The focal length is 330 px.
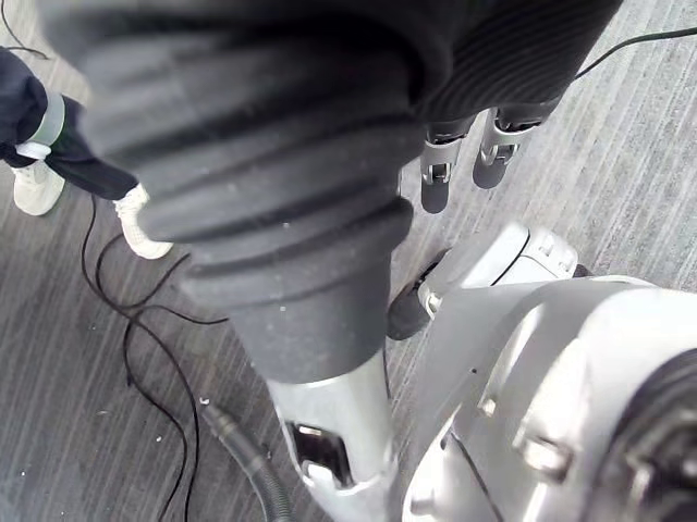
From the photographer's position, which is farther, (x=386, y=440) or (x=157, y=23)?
(x=386, y=440)

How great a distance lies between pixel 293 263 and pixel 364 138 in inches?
0.89

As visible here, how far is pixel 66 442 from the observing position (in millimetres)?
761

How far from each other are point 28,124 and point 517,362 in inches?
24.27

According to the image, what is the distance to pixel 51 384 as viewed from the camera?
770 mm

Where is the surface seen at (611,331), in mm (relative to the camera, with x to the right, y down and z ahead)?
(69, 14, 83)

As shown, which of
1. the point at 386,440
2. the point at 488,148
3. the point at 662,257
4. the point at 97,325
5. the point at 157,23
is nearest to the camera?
the point at 157,23

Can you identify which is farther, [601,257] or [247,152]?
[601,257]

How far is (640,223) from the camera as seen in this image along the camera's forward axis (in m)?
0.509

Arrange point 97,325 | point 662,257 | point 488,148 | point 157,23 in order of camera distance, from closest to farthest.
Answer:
point 157,23 → point 488,148 → point 662,257 → point 97,325

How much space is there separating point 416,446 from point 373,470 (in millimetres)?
44

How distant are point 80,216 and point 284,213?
35.77 inches

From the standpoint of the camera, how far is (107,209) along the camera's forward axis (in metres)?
0.729

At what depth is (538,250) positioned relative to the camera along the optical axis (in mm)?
259

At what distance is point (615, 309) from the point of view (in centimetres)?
8.5

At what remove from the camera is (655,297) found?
0.290ft

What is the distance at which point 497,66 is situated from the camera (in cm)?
7.8

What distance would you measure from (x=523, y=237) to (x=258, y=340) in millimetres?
259

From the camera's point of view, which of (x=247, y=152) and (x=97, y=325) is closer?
(x=247, y=152)

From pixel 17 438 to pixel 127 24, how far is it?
3.816ft

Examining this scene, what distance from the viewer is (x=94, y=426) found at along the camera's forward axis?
0.741m

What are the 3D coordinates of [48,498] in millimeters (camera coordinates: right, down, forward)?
(-699, 541, 781)

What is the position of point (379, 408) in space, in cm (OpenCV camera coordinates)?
(0.9, 2.9, 7.3)
